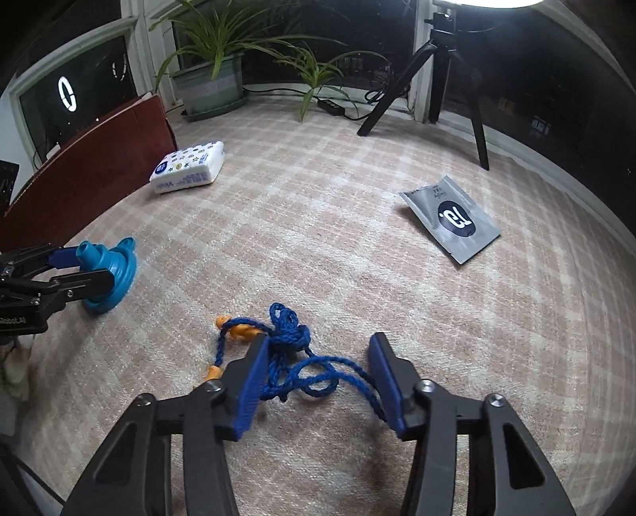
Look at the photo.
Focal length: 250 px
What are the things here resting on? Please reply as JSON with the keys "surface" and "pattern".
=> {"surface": "cloth-covered table", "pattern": "beige and white checks"}
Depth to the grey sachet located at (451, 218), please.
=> 6.9 inches.
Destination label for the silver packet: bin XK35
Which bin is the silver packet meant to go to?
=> The silver packet should go to bin XK35.
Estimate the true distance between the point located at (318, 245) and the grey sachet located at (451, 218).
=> 4.4 inches.
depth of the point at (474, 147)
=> 11.0 inches.
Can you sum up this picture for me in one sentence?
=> A robot gripper reaches toward a knotted blue cord on a checked cloth, with a second gripper holding a blue object at the left and a silver packet, a small white pack, potted greenery and a tripod further back.
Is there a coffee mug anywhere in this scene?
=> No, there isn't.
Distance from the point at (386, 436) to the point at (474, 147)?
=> 15.2 inches.
